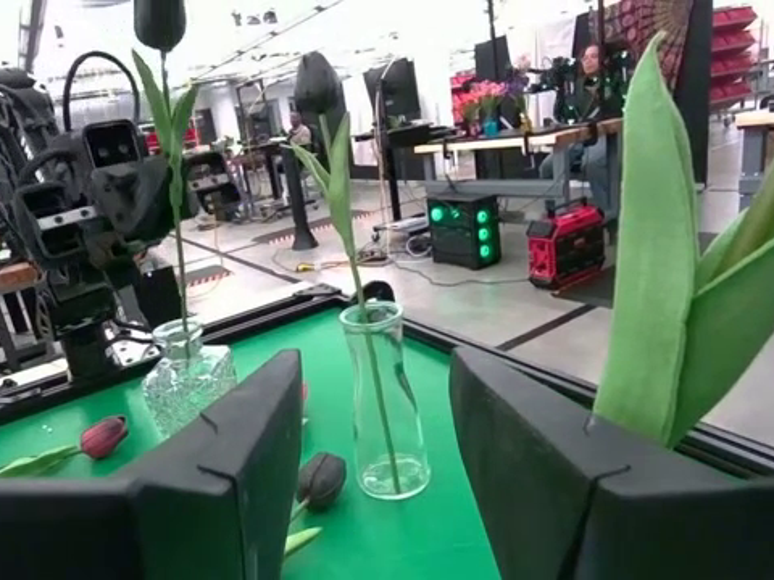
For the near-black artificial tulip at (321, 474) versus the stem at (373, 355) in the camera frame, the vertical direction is down.
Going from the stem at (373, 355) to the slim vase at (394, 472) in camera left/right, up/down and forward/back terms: 1.8 centimeters to the right, 9.1 centimeters down and 2.0 centimeters forward.
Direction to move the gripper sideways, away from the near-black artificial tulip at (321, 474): right.
